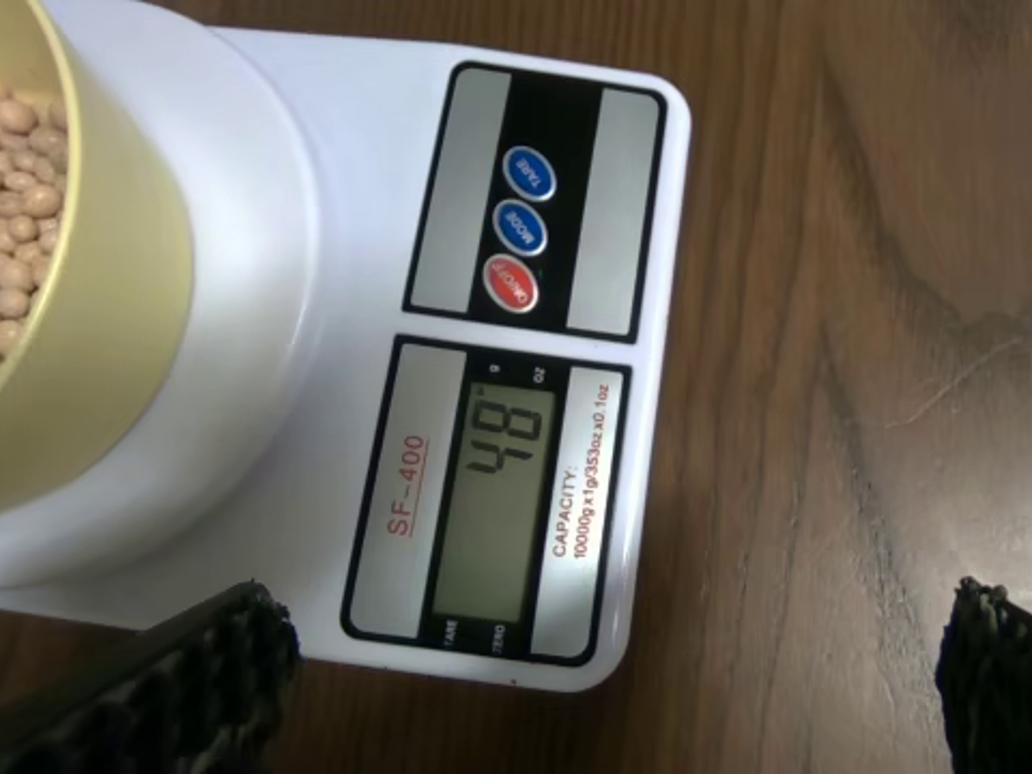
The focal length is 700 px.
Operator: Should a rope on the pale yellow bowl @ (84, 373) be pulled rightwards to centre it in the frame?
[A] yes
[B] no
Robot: [A]
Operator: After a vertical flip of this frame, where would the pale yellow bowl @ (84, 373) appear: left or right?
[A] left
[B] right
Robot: [A]
